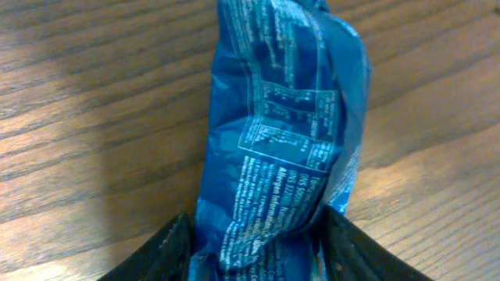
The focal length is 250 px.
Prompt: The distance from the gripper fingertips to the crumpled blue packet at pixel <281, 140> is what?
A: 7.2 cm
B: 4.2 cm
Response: B

